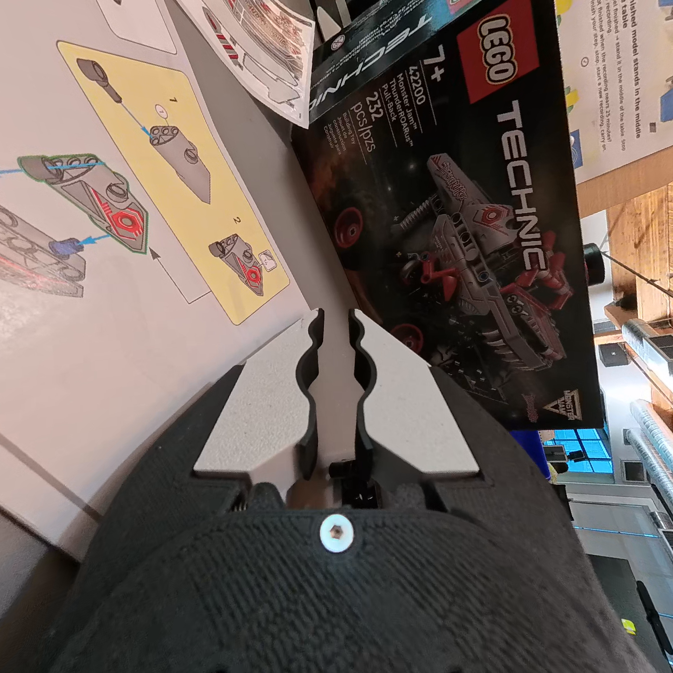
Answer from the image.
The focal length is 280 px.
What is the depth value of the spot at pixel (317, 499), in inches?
5.4 in
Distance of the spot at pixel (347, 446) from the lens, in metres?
0.172 m
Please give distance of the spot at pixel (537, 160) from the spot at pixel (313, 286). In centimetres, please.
13.7 cm
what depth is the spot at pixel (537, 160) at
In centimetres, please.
14.8 cm
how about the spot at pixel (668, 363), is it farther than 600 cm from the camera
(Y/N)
N
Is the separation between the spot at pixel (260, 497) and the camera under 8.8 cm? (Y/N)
Y
